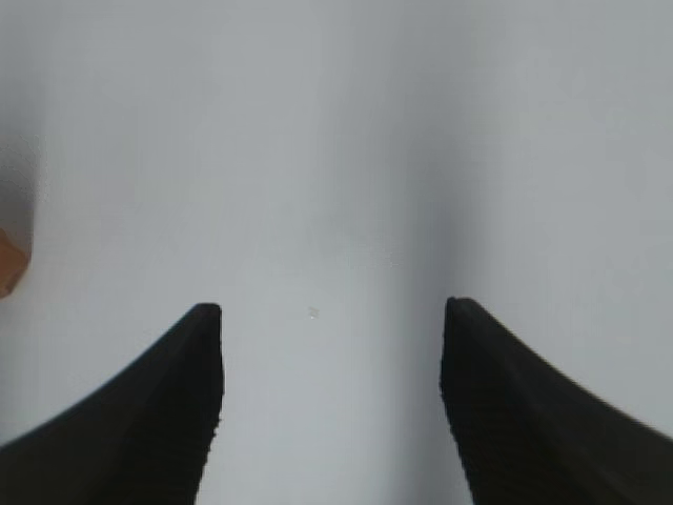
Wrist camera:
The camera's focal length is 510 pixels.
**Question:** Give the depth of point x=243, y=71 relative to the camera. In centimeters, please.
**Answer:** 42.0

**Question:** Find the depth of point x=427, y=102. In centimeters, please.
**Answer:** 41.5

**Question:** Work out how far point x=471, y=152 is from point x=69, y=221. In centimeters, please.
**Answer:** 32.7

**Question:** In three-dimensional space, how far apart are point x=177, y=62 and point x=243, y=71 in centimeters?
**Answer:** 5.4

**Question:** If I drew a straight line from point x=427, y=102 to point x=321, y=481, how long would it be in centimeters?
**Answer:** 30.9

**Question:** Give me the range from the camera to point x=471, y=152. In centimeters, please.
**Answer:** 41.2

